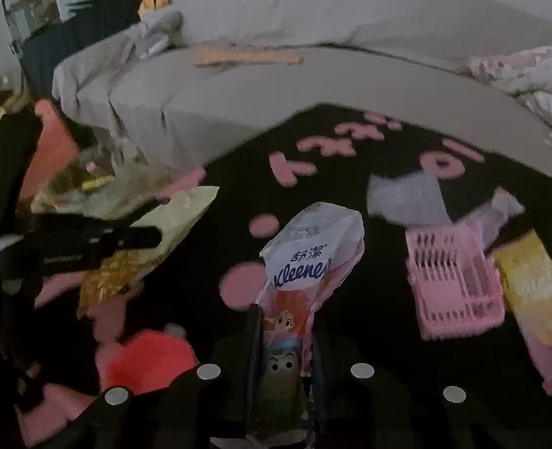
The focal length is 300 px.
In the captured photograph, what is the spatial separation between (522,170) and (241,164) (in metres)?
0.37

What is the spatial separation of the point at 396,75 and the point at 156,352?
2.562 feet

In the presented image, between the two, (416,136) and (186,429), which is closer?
(186,429)

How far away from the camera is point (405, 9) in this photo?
72.6 cm

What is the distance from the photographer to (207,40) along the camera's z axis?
130.9cm

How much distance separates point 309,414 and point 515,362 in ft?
0.52

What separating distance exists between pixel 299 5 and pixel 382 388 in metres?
1.25

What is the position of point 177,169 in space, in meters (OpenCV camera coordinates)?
(-0.320, -0.182, 0.944)

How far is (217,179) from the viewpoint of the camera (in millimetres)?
369

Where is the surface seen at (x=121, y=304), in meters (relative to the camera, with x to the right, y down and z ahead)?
(-0.141, 0.071, 0.243)

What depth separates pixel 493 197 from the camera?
0.26 metres

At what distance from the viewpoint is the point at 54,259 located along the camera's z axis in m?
0.15

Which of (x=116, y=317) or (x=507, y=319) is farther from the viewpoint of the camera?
(x=116, y=317)

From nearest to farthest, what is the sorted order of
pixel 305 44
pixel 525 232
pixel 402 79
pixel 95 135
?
pixel 525 232 → pixel 402 79 → pixel 305 44 → pixel 95 135

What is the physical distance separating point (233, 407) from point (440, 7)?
3.483 ft

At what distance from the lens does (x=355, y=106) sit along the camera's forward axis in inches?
21.83

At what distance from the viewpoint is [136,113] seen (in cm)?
92.8

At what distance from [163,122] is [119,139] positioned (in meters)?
0.40

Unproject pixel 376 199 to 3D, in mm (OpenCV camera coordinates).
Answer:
(96, -25, 279)

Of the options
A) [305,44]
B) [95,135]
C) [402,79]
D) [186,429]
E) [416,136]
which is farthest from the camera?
[95,135]

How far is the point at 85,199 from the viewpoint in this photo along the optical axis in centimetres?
36.2

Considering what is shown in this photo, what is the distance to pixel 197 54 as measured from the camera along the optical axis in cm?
111.6

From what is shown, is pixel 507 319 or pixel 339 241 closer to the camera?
pixel 339 241
